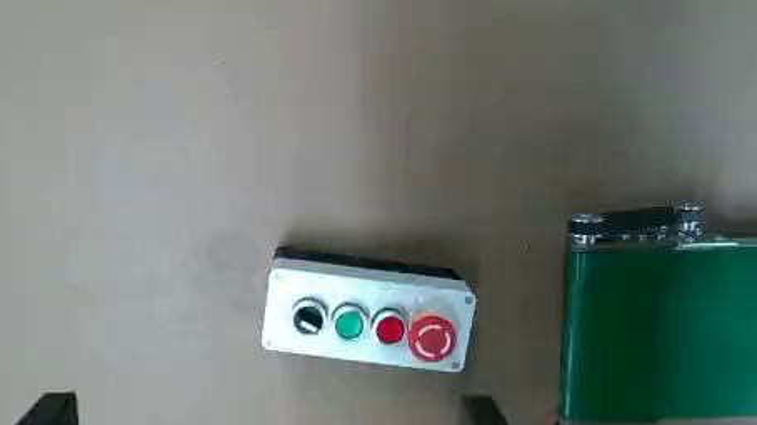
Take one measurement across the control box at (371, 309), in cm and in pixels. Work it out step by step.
Real size ≈ 17.2 cm
Edges: (265, 296), (473, 323)
Size in pixels = √((473 - 265)² + (323 - 296)²) = 210 px
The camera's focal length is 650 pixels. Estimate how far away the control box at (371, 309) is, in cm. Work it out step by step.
Depth = focal length · real size / size in pixels = 650 · 17.2 / 210 = 53.2 cm
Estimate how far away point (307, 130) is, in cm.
56.9
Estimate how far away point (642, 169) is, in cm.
57.7
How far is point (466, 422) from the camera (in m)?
0.148
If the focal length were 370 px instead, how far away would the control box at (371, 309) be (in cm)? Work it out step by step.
Depth = focal length · real size / size in pixels = 370 · 17.2 / 210 = 30.3 cm
